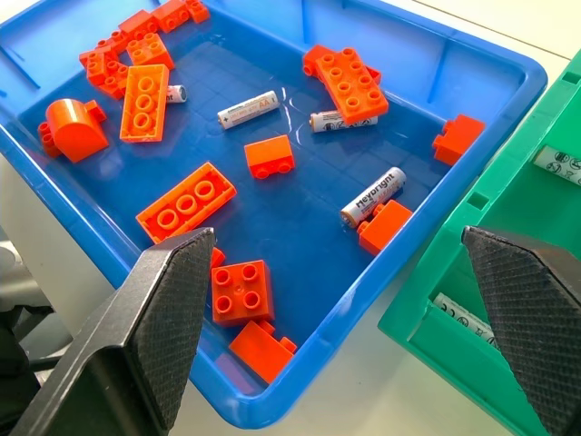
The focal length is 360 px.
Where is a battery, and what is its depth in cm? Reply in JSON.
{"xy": [392, 181], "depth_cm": 22.0}
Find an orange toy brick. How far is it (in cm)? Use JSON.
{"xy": [204, 191], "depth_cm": 23.0}
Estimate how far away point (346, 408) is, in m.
0.17
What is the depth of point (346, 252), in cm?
20.9
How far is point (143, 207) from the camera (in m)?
0.24
